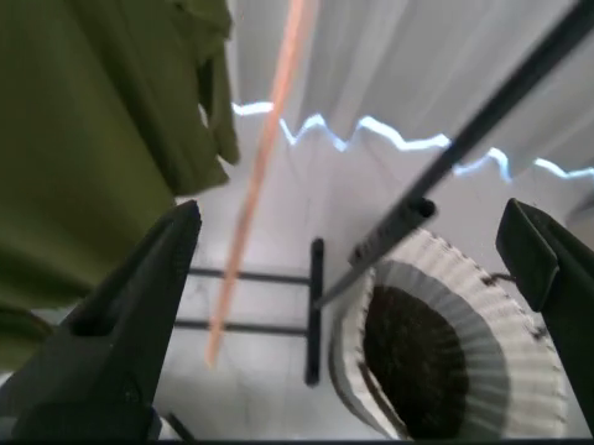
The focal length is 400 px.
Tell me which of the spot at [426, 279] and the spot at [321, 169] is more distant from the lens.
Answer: The spot at [321, 169].
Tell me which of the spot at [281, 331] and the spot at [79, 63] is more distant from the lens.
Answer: The spot at [281, 331].
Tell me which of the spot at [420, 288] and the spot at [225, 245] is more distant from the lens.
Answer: The spot at [225, 245].
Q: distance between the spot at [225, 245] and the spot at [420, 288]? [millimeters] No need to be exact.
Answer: ~556 millimeters.
